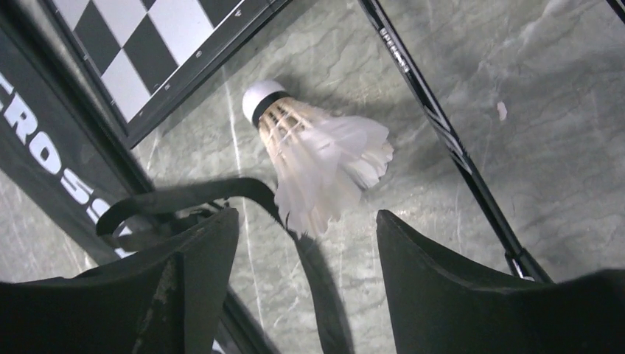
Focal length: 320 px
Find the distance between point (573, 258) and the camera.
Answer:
14.8 centimetres
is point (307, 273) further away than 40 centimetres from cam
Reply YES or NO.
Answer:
NO
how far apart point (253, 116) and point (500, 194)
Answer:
13.0 centimetres
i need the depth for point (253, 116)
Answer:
17.0 centimetres
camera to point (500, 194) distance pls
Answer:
15.2 centimetres
